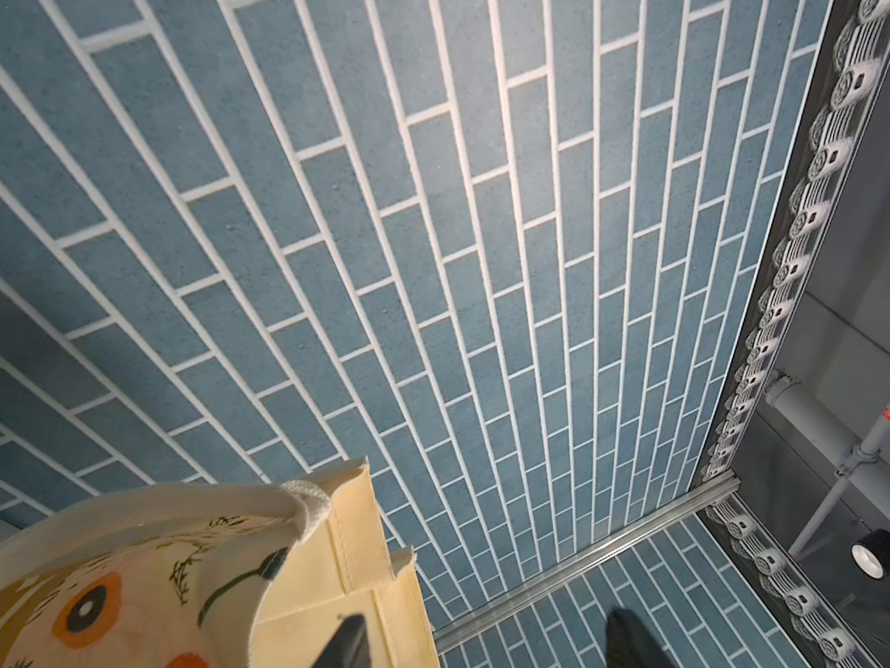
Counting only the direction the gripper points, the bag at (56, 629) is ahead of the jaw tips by 0.062 m.
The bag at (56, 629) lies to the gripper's left.
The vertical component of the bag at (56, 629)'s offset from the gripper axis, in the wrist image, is 0.094 m down.
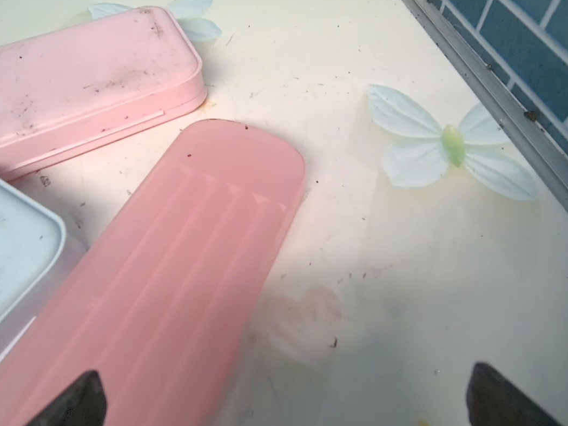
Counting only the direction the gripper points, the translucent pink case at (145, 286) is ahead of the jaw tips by 0.061 m.
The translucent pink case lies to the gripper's left.
